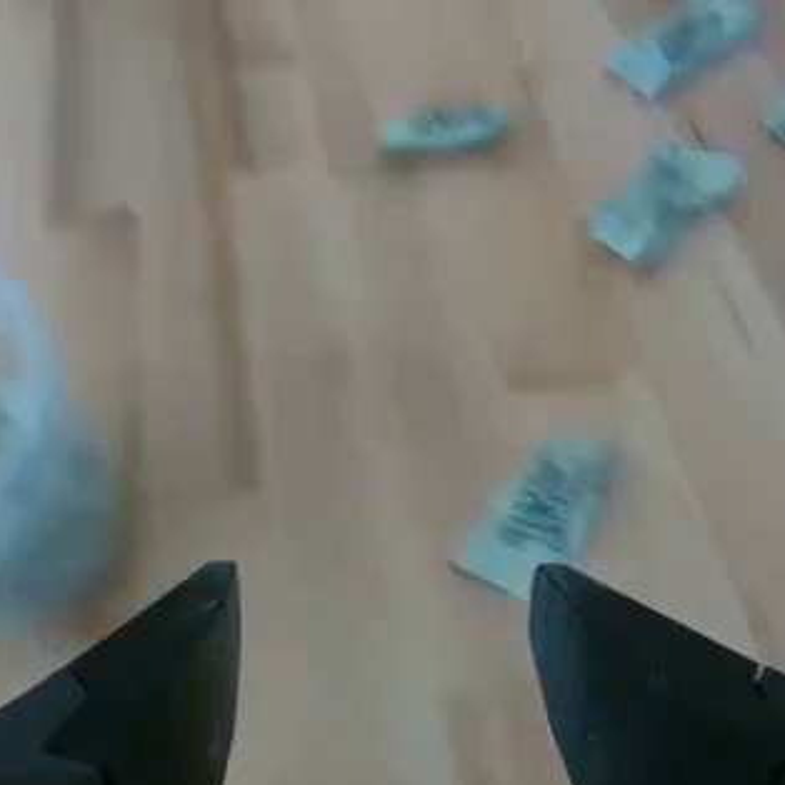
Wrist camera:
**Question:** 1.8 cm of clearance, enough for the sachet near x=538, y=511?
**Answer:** No

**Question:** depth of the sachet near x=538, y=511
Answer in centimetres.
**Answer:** 24.1

